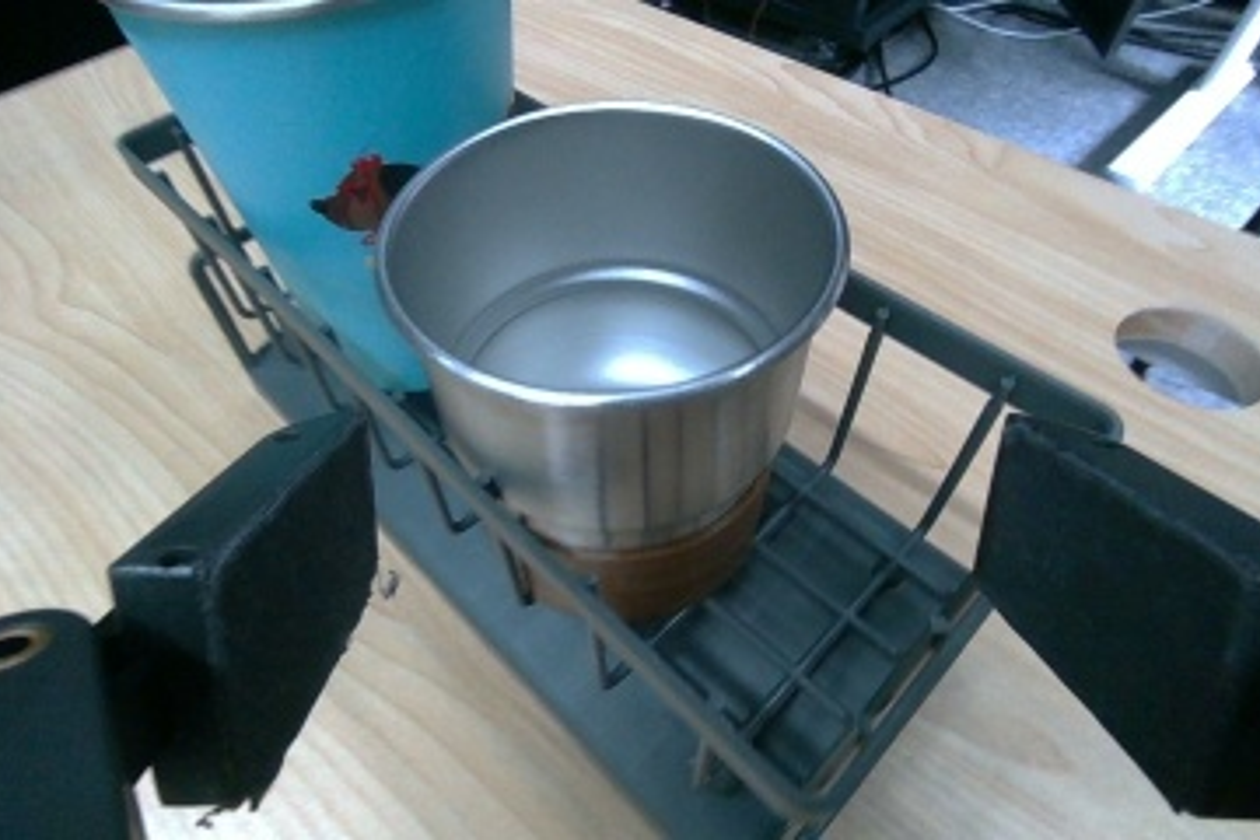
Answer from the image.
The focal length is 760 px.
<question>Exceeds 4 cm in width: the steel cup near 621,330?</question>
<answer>yep</answer>
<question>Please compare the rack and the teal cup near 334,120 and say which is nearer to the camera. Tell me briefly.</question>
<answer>The teal cup, by the look of it.</answer>
